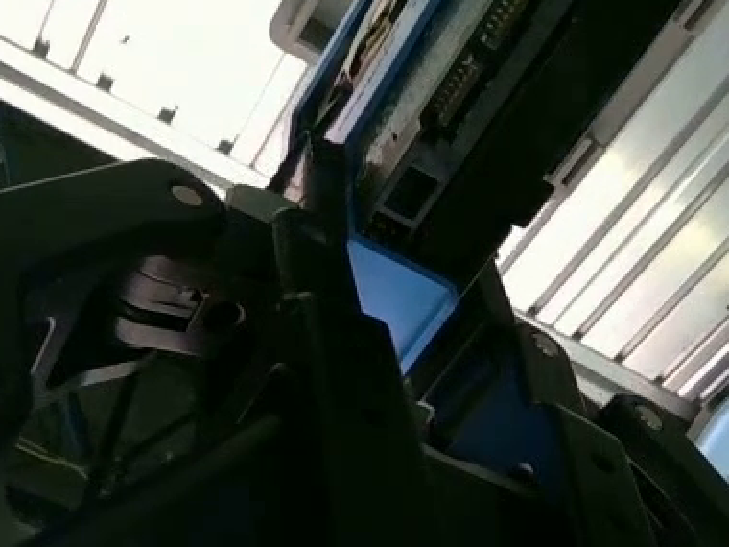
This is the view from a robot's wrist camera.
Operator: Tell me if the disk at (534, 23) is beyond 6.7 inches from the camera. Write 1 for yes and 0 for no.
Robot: 0
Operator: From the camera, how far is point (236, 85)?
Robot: ~17.7 inches
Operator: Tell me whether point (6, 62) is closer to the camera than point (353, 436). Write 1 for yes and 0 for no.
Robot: 0
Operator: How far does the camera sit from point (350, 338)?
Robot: ~3.6 inches
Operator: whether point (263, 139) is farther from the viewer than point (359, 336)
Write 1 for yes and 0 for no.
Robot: 1
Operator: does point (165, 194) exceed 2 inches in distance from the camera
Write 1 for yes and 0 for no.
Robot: 1
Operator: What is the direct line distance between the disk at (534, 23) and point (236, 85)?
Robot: ~14.0 inches
